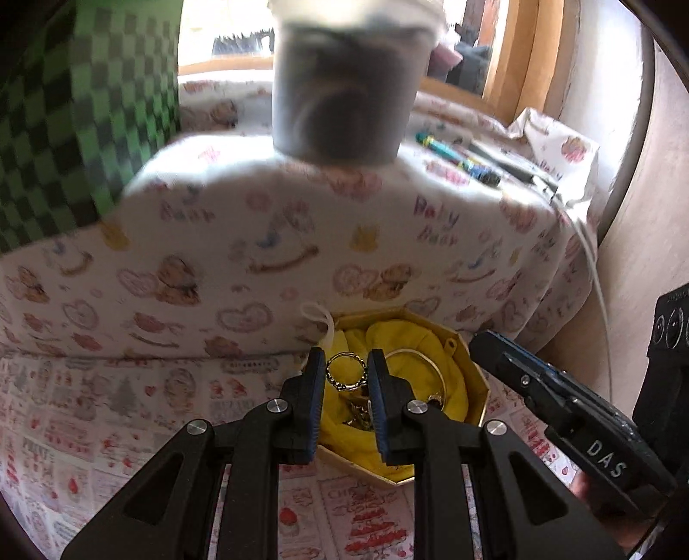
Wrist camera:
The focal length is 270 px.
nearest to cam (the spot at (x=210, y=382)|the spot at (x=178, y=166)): The spot at (x=178, y=166)
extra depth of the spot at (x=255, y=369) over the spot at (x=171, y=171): 3.5 inches
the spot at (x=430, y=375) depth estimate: 7.0 inches
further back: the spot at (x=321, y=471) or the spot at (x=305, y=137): The spot at (x=321, y=471)
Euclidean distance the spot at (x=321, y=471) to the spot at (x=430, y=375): 4.0 inches
